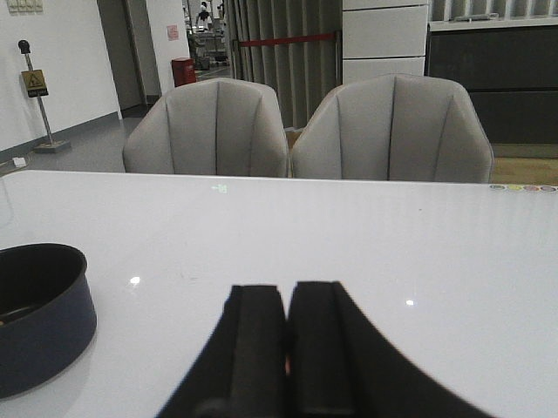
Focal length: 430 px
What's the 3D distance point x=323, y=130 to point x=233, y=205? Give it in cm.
Estimated: 42.3cm.
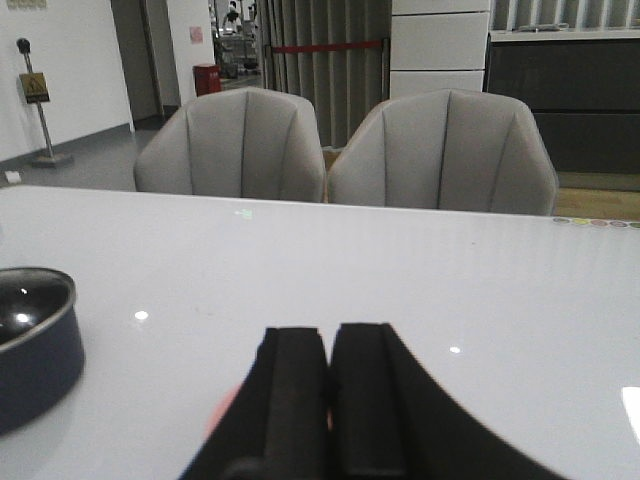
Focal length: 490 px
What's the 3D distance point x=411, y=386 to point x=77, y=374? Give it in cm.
Estimated: 46.1cm.
